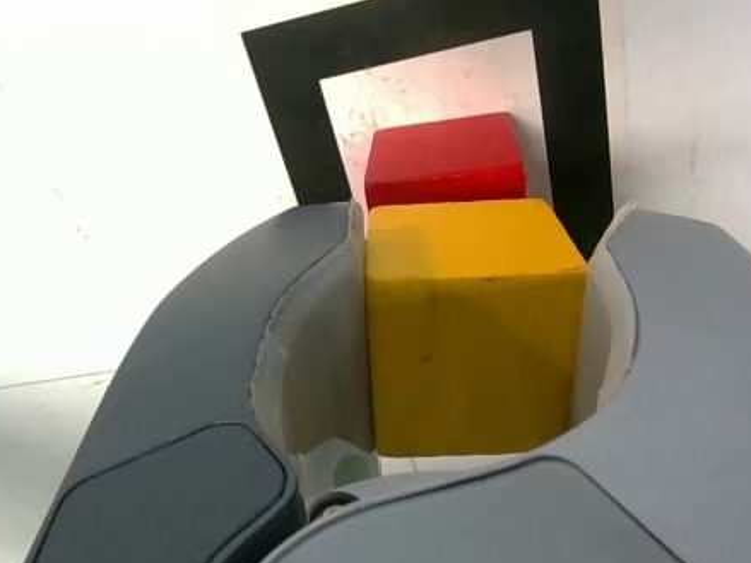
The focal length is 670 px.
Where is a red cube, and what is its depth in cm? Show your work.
Position in the image: (445, 163)
Edges: (366, 165), (523, 154)
Apparent size = sqrt((523 - 366)**2 + (165 - 154)**2) = 157 px
True size ~ 4.1 cm
Depth = focal length * true size / apparent size = 670 * 4.1 / 157 = 17.5 cm
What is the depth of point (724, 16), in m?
0.177
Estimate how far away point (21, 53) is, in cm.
19.8
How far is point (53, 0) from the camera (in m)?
0.189
